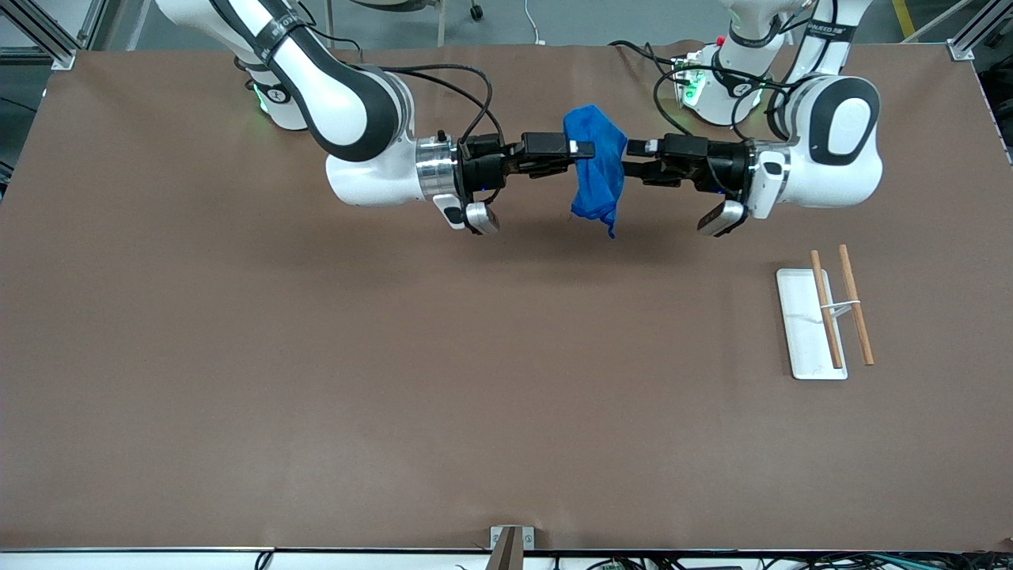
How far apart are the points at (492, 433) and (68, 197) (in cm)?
117.0
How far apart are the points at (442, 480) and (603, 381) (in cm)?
37.9
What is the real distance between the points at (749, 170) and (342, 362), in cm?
84.8
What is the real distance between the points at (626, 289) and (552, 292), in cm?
16.4
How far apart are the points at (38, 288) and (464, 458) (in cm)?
103.7
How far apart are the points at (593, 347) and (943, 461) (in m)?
0.70
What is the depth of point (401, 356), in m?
1.10
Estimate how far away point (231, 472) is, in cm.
102.5
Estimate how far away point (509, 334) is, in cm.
110.9
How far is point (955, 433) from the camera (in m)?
1.02
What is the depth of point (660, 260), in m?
1.17
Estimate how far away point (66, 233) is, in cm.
121.2
